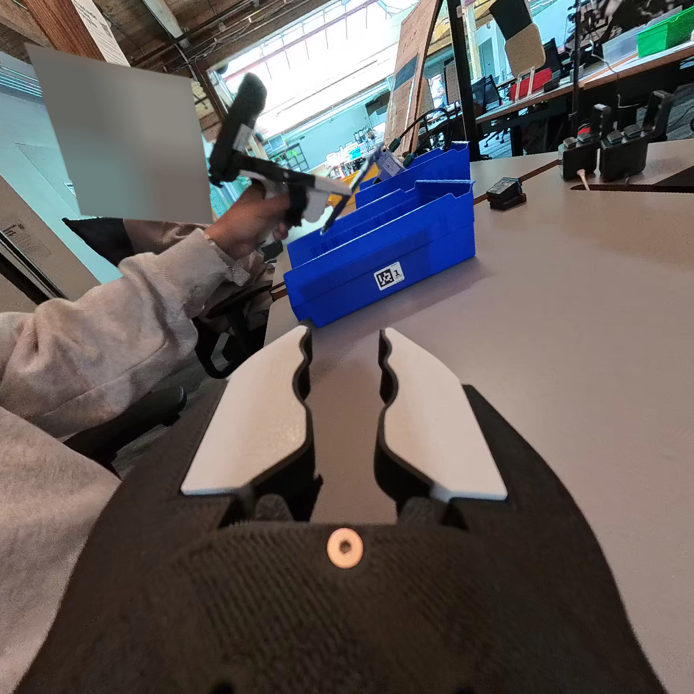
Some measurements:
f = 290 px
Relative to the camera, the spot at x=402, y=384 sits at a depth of 3.7 inches.
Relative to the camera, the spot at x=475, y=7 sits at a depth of 188.2 inches.
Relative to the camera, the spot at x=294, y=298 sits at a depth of 16.5 inches.
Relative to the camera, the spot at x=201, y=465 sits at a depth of 2.7 inches.
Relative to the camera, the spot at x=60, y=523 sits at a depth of 9.3 inches.
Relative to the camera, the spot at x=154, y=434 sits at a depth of 67.5 inches.
